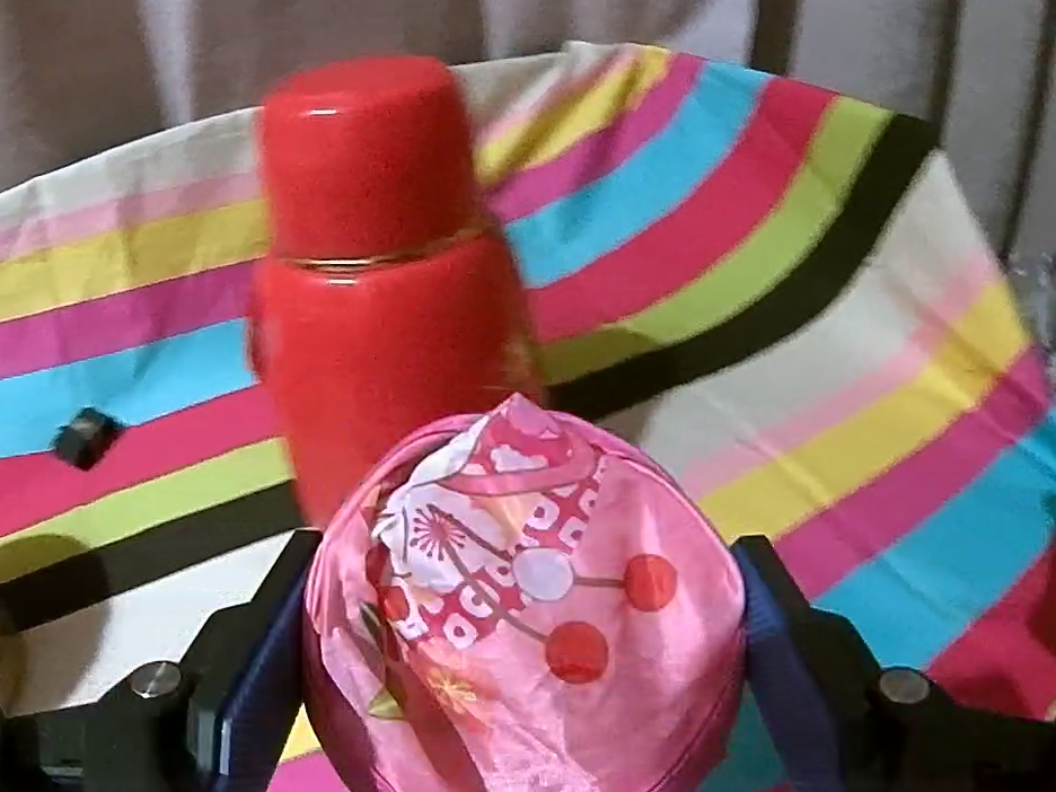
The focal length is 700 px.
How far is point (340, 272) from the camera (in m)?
0.25
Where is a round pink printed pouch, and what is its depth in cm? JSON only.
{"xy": [524, 630], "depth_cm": 8.7}
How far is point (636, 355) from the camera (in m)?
0.47
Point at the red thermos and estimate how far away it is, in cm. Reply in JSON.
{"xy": [377, 278], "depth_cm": 24.6}
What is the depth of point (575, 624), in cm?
8.8
